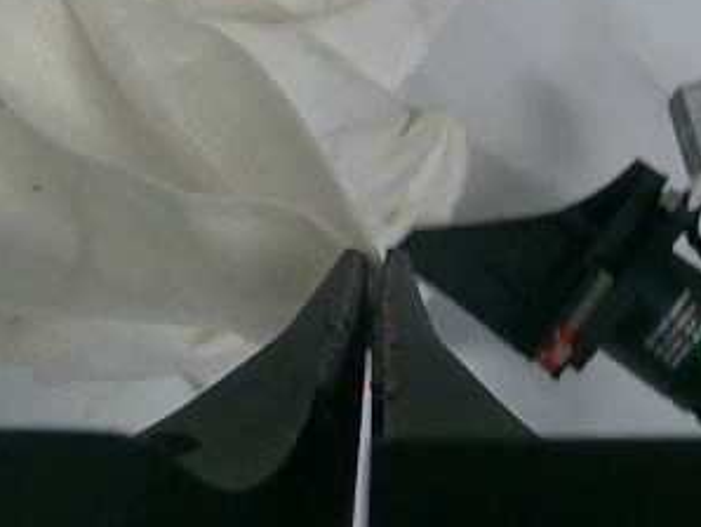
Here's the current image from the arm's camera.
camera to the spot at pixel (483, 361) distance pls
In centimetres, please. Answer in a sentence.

The camera is 51.9 cm from the spot at pixel (483, 361).

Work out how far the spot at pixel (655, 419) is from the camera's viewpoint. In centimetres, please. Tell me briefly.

Approximately 64.5 cm.

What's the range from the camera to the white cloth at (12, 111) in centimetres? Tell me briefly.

28.3 cm or so.

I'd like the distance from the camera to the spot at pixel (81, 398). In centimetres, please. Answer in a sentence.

I'd estimate 35.8 cm.

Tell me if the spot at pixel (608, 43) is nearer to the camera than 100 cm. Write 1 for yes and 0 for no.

1

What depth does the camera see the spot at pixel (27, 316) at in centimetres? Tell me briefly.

Looks like 32.0 cm.

